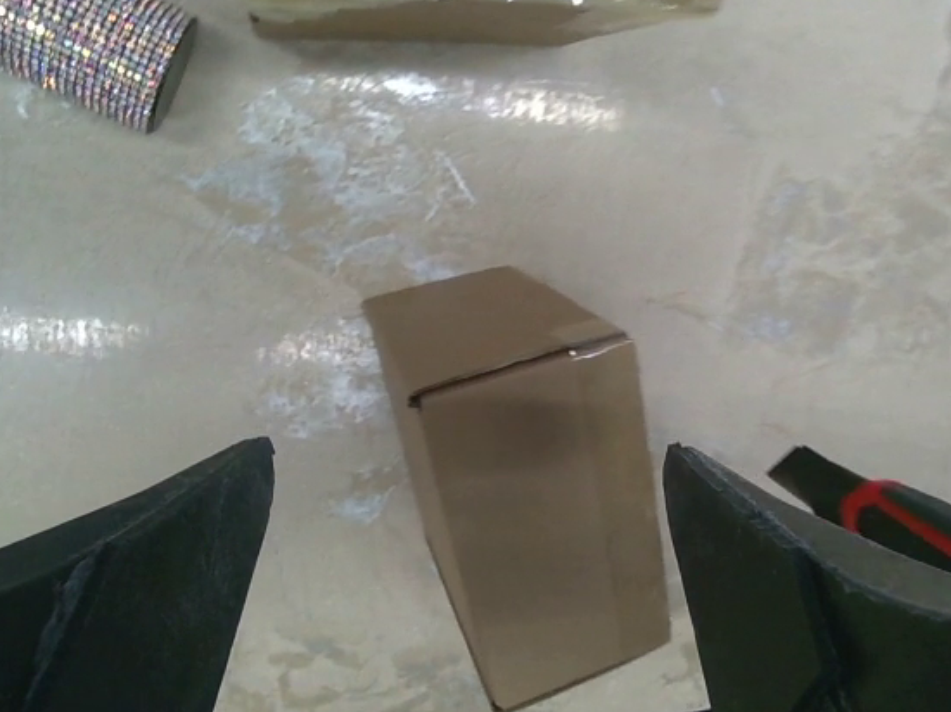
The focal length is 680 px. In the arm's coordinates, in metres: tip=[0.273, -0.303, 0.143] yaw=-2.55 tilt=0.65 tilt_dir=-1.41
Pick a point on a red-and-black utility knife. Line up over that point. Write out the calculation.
Red-and-black utility knife: at (899, 517)
Spot straight below the gripper: (443, 420)
Gap right in the image ≈ 0.105 m
Gap up in the image ≈ -0.023 m
Image right, in the arm's axes = (cos(yaw), sin(yaw)) = (cos(-2.55), sin(-2.55)) = (-0.830, -0.558)
Image up, in the arm's axes = (-sin(yaw), cos(yaw)) = (0.558, -0.830)
Move = gap right × image right + gap up × image up = 0.105 × (-0.830, -0.558) + (-0.023) × (0.558, -0.830) = (-0.100, -0.040) m
Target = tip + move = (0.273, -0.303) + (-0.100, -0.040) = (0.173, -0.343) m
Length of the move = √((-0.100)² + (-0.040)²) = 0.108 m
Already lined up (within 0.02 m)? 0.108 ≥ 0.02, so no
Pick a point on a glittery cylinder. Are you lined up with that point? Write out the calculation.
Glittery cylinder: at (28, 4)
Spot straight below the gripper: (443, 420)
Gap right in the image ≈ -0.094 m
Gap up in the image ≈ 0.102 m
Image right, in the arm's axes = (cos(yaw), sin(yaw)) = (cos(-2.55), sin(-2.55)) = (-0.830, -0.558)
Image up, in the arm's axes = (-sin(yaw), cos(yaw)) = (0.558, -0.830)
Move = gap right × image right + gap up × image up = -0.094 × (-0.830, -0.558) + 0.102 × (0.558, -0.830) = (0.135, -0.032) m
Target = tip + move = (0.273, -0.303) + (0.135, -0.032) = (0.408, -0.335) m
Length of the move = √(0.135² + (-0.032)²) = 0.139 m
Lined up (within 0.02 m)? 0.139 ≥ 0.02, so no
